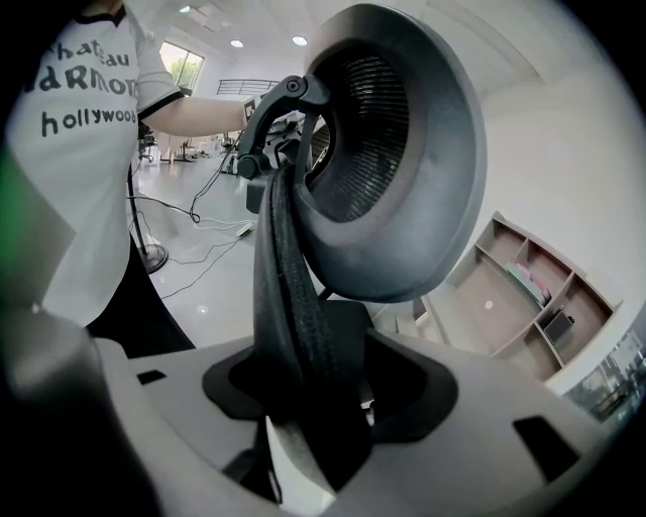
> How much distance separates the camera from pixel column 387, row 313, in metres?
around 1.180 m
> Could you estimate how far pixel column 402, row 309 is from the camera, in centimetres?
around 113.1 cm
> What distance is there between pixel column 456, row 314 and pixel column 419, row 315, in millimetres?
around 510 mm
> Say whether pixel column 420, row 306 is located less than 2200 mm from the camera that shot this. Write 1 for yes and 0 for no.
1
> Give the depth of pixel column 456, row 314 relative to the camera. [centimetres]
around 66.6 cm
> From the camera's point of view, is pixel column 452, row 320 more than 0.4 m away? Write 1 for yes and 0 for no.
1
